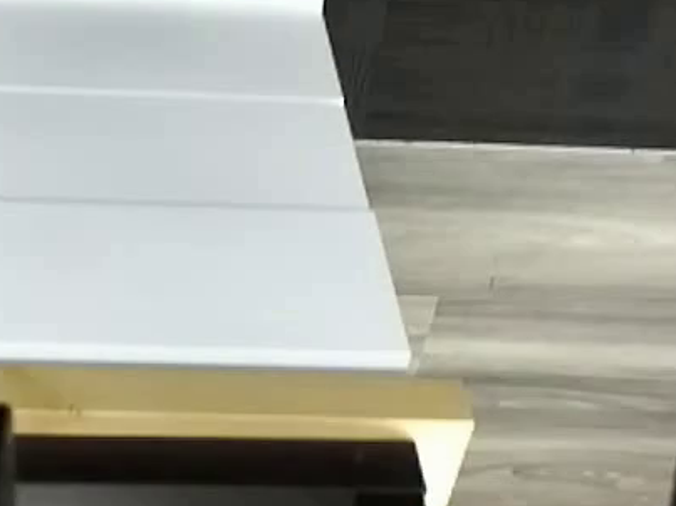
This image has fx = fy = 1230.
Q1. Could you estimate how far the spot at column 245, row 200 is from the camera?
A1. 85.7 centimetres

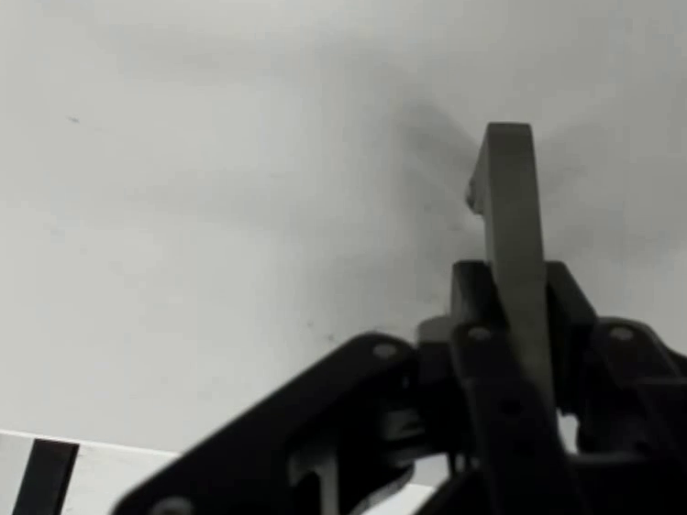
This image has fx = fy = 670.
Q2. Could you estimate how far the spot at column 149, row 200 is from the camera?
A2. 20.7 centimetres

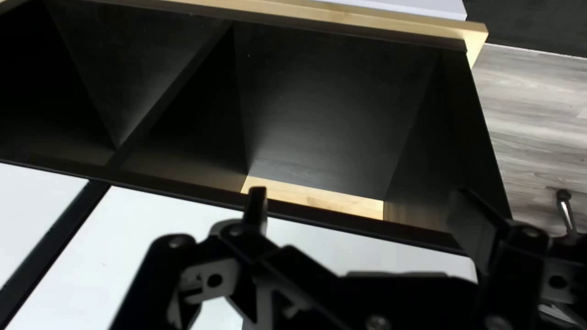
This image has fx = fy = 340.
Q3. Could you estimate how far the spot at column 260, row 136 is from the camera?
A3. 72.3 centimetres

